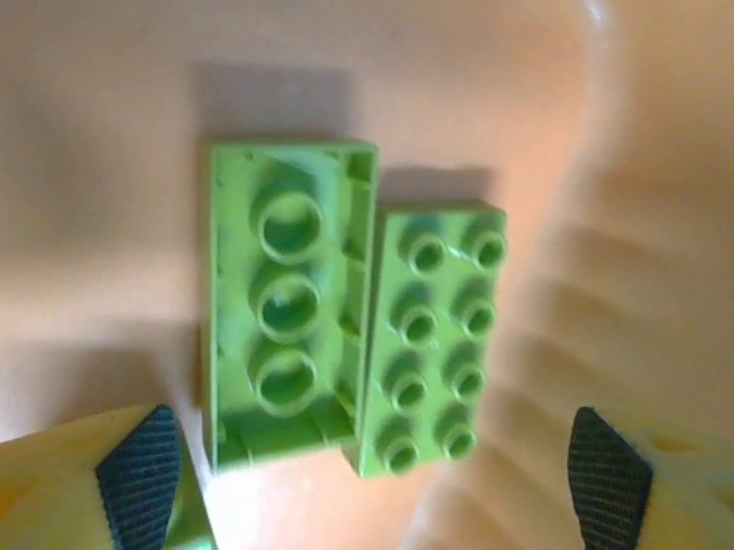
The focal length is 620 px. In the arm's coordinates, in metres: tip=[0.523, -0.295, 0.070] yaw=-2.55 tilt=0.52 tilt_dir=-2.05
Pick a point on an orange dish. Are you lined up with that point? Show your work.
Orange dish: at (32, 148)
Where the gripper would land: (297, 348)
Offset right in the picture ≈ -0.043 m
Offset up in the picture ≈ 0.041 m
Picture right, in the arm's axes = (cos(yaw), sin(yaw)) = (cos(-2.55), sin(-2.55)) = (-0.830, -0.558)
Picture up, in the arm's axes = (-sin(yaw), cos(yaw)) = (0.558, -0.830)
Move = offset right × picture right + offset up × picture up = -0.043 × (-0.830, -0.558) + 0.041 × (0.558, -0.830) = (0.059, -0.010) m
New position = tip + move = (0.523, -0.295) + (0.059, -0.010) = (0.582, -0.305) m
Length of the move = √(0.059² + (-0.010)²) = 0.060 m
Lined up (within 0.02 m)? 0.060 ≥ 0.02, so no
